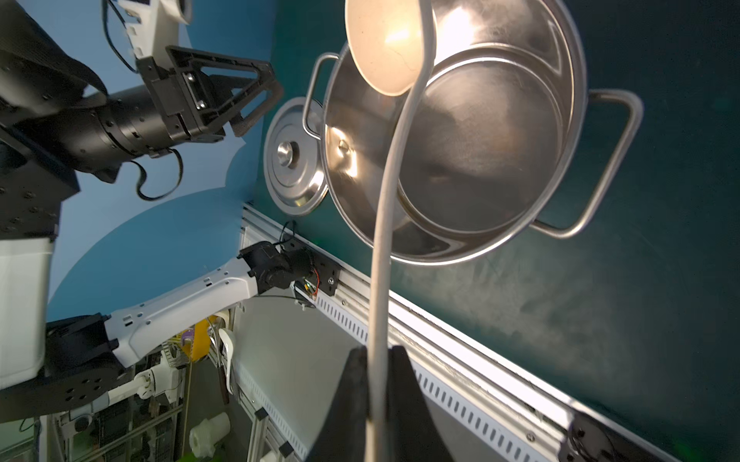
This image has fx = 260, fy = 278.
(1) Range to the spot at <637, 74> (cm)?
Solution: 27.9 cm
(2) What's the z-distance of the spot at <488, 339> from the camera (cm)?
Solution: 38.0 cm
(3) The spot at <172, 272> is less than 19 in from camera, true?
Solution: no
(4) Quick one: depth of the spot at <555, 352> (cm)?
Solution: 33.1 cm
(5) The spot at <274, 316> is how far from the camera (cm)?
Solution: 70.4 cm
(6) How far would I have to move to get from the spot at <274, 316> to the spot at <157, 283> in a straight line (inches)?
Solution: 12.8 in
